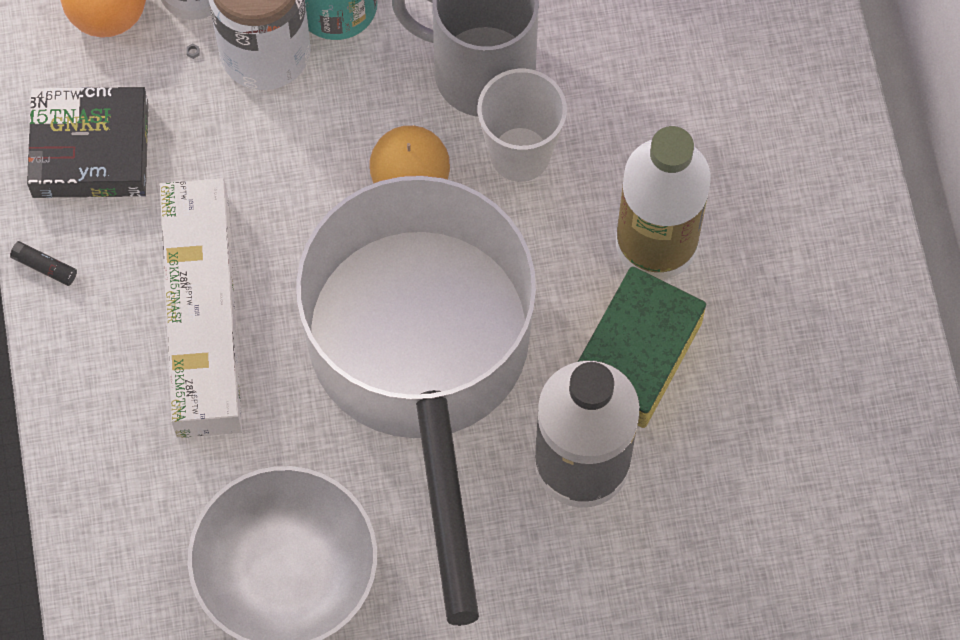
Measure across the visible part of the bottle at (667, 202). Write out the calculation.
Actual span ≈ 6.0 cm
Edge pixels: (621, 194), (704, 209)
Span in the image = sqrt((704 - 621)^2 + (209 - 194)^2) = 84 px
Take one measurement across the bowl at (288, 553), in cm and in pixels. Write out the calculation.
Actual span ≈ 13.3 cm
Edge pixels: (188, 553), (376, 553)
Span in the image = 376 - 188 = 188 px
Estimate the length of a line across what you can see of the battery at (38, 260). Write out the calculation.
Actual span ≈ 5.4 cm
Edge pixels: (12, 247), (74, 279)
Span in the image = sqrt((74 - 12)^2 + (279 - 247)^2) = 70 px
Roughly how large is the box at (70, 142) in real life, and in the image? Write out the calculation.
Actual span ≈ 8.8 cm
Edge pixels: (29, 142), (146, 142)
Span in the image = 146 - 29 = 117 px
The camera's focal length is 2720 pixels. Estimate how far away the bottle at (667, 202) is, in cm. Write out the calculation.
Distance from the camera = focal length * actual span / span in the image = 2720 * 6.0 / 84 = 194.3 cm
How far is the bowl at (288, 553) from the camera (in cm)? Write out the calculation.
Distance from the camera = focal length * actual span / span in the image = 2720 * 13.3 / 188 = 192.4 cm
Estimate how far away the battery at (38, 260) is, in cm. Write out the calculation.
Distance from the camera = focal length * actual span / span in the image = 2720 * 5.4 / 70 = 209.8 cm
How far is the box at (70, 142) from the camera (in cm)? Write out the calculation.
Distance from the camera = focal length * actual span / span in the image = 2720 * 8.8 / 117 = 204.6 cm
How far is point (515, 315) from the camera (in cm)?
201.7
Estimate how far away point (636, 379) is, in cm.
196.1
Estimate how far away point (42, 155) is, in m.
2.035
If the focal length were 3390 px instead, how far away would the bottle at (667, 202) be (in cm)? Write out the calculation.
Distance from the camera = focal length * actual span / span in the image = 3390 * 6.0 / 84 = 242.1 cm
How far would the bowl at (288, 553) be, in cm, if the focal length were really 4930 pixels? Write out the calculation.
Distance from the camera = focal length * actual span / span in the image = 4930 * 13.3 / 188 = 348.8 cm
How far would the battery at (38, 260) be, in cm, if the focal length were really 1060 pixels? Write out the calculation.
Distance from the camera = focal length * actual span / span in the image = 1060 * 5.4 / 70 = 81.8 cm
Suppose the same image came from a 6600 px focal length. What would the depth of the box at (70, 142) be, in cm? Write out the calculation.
Distance from the camera = focal length * actual span / span in the image = 6600 * 8.8 / 117 = 496.4 cm
